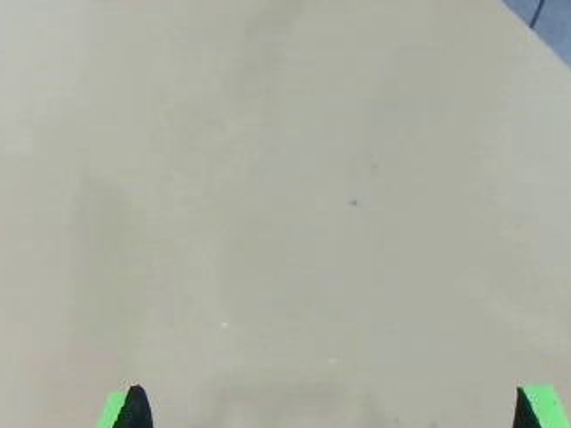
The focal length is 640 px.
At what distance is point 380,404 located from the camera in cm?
42.2

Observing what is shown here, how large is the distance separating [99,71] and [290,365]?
27.3 centimetres

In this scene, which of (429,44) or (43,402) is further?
(429,44)

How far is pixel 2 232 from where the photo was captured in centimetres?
44.6

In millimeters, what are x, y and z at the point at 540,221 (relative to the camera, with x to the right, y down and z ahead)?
(197, 6, 469)

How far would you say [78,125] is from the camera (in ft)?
1.55

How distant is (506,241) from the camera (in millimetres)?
463

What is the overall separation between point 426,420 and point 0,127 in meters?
0.39

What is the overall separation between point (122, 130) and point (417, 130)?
0.23m

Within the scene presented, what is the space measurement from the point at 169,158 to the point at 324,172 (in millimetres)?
116

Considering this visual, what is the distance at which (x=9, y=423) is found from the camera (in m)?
0.40

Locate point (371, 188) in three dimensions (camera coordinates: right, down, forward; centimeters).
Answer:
(6.4, -1.9, 47.0)

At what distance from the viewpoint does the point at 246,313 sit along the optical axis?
0.44m

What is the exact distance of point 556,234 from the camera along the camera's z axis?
46.6cm

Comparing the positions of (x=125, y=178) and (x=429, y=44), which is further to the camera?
(x=429, y=44)

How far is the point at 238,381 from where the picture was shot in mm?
423

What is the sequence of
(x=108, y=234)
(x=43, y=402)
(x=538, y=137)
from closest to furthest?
(x=43, y=402) < (x=108, y=234) < (x=538, y=137)

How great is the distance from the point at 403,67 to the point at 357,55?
0.04 meters

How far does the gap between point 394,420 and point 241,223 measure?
0.17m

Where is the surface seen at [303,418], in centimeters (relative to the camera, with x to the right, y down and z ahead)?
(1.0, 13.8, 41.7)

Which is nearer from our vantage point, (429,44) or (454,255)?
(454,255)

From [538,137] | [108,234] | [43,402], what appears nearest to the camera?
[43,402]

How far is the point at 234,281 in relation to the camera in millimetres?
444
